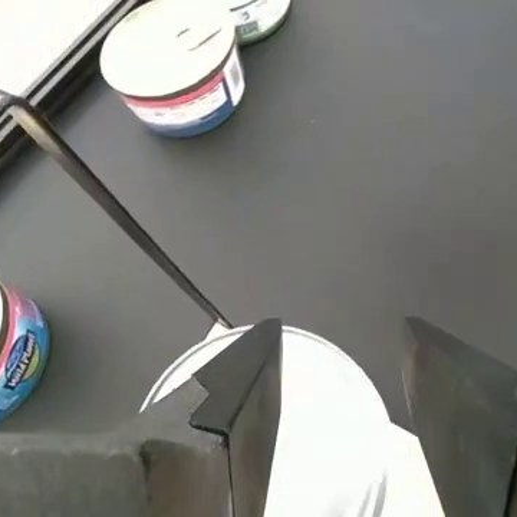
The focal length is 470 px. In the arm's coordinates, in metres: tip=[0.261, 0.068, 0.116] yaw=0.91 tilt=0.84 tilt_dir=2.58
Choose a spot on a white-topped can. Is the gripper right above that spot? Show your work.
White-topped can: pixel (312, 418)
Where the gripper would land: (340, 372)
Error right in the picture ~ -0.008 m
Error up in the picture ~ -0.013 m
Picture right, in the arm's axes = (cos(yaw), sin(yaw)) = (cos(0.91), sin(0.91)) = (0.614, 0.790)
Picture up, in the arm's axes = (-sin(yaw), cos(yaw)) = (-0.790, 0.614)
Move = error right * picture right + error up * picture up = -0.008 * (0.614, 0.790) + (-0.013) * (-0.790, 0.614) = (0.005, -0.014) m
Goal = tip + move = (0.261, 0.068) + (0.005, -0.014) = (0.266, 0.054) m
Distance to move = sqrt(0.005**2 + (-0.014)**2) = 0.015 m
Lined up (within 0.02 m)? 0.015 < 0.02, so yes
